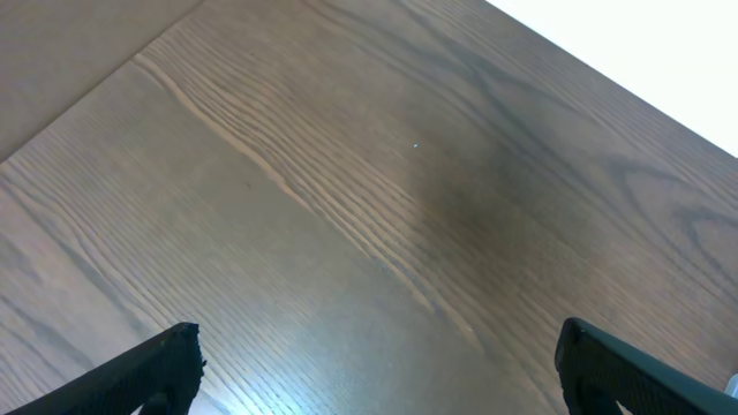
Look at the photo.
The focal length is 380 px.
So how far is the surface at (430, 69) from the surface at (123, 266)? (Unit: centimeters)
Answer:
They're about 39.8 cm apart.
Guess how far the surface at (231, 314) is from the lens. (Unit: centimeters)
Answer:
Looks like 35.9 cm.
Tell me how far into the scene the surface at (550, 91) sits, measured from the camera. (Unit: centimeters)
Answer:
Roughly 44.8 cm.
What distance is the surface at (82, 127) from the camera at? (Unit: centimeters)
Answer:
Maybe 41.2 cm.
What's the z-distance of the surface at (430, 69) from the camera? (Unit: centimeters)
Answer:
Maybe 45.1 cm.
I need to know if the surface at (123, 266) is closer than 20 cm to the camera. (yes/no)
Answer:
no
